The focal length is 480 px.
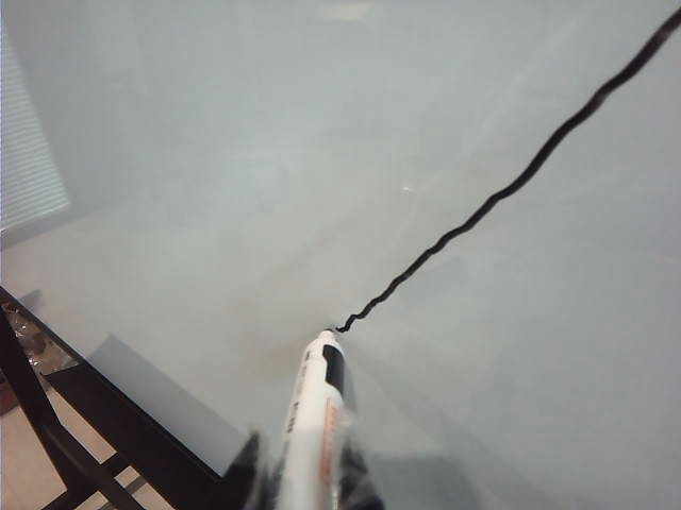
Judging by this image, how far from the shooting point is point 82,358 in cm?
50.5

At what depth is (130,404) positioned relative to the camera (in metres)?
0.457

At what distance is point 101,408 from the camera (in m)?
0.456

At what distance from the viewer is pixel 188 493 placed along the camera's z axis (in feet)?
1.238
